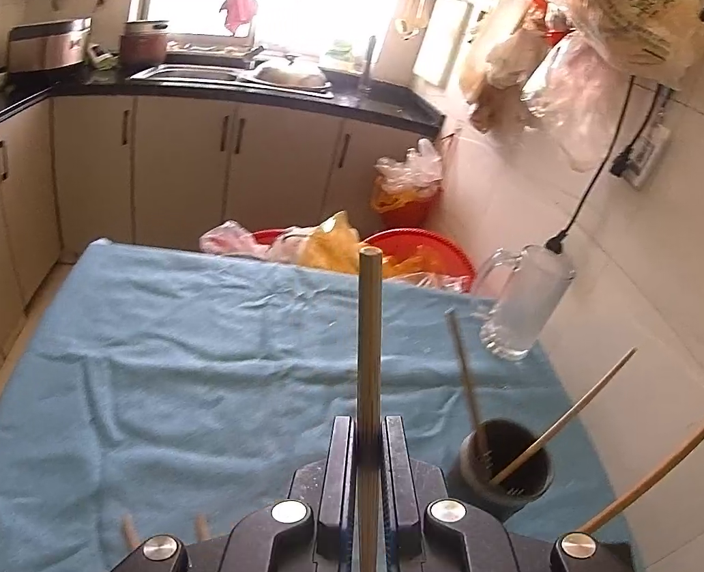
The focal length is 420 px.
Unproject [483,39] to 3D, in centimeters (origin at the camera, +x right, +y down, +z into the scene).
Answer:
(34.9, -68.5, 96.8)

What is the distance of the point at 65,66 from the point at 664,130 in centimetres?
175.2

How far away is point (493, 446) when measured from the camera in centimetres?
33.6

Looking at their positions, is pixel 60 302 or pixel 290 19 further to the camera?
pixel 290 19

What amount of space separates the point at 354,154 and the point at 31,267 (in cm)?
127.7

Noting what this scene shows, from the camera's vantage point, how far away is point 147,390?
0.378 meters

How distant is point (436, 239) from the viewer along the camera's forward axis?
1021 millimetres

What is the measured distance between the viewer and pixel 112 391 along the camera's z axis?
36.2 centimetres

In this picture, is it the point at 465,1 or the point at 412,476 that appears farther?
the point at 465,1

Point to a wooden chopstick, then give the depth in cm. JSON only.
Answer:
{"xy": [370, 337], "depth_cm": 10.3}

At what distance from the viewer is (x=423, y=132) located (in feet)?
4.627

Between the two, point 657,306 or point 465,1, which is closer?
point 657,306

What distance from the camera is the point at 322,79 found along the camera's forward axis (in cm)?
145.6

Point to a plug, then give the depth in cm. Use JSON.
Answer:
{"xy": [558, 240], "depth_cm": 72.2}

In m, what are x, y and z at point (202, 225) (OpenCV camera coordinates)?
(-0.571, -0.238, 1.532)

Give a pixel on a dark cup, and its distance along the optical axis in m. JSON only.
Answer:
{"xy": [505, 469], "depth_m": 0.321}

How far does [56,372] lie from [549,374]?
639mm

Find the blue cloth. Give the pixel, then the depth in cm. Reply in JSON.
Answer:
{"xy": [134, 377], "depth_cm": 38.4}

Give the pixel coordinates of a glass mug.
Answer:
(529, 302)

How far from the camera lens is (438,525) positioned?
7.1 centimetres

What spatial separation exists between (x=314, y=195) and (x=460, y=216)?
57.1 cm

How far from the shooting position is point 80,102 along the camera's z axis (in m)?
1.157
